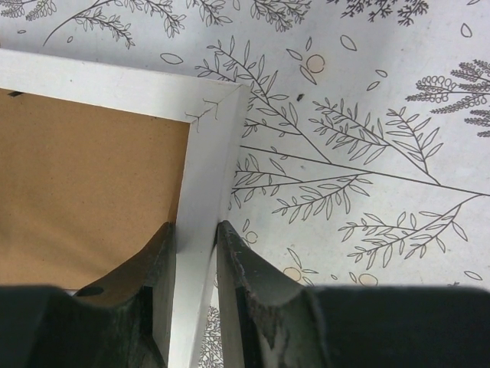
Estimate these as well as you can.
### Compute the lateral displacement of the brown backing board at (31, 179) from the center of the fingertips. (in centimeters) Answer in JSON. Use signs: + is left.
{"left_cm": 8.4}

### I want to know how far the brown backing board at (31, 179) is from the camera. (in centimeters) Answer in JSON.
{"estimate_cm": 16.8}

